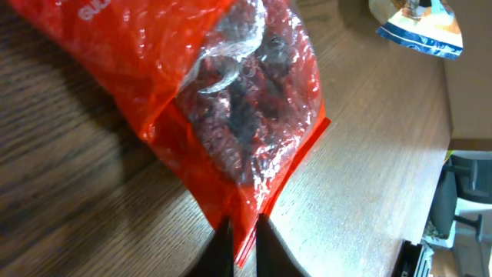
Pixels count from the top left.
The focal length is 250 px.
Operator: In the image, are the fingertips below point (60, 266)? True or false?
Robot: false
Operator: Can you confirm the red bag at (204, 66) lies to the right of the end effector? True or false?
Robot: false
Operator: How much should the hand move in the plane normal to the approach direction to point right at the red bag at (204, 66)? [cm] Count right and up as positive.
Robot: (-1.6, 5.5)
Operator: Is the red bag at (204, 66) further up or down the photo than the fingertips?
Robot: up
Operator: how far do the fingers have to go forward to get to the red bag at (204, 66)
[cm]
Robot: 2.9
